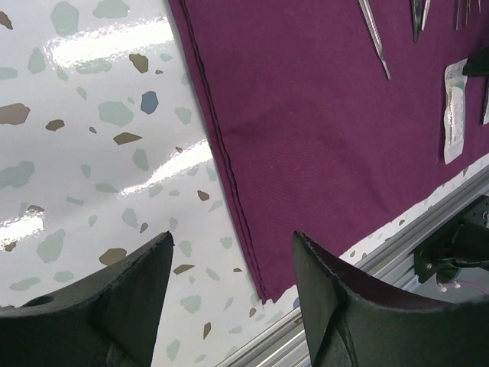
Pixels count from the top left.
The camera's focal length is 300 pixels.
Am I closer to the purple cloth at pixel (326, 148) or to the white packet at pixel (454, 120)? Reply in plain English. Answer: Closer one's the purple cloth.
